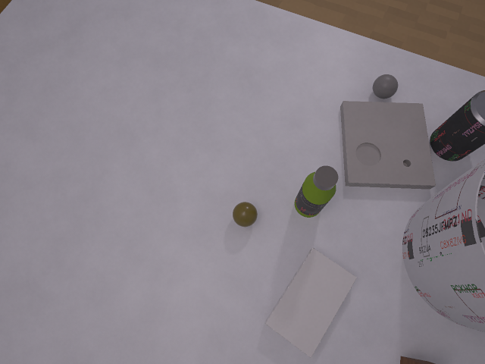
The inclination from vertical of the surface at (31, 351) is 90°.
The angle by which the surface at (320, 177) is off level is 0°.
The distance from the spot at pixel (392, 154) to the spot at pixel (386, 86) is 12cm.
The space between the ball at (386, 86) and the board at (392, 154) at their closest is 1cm.
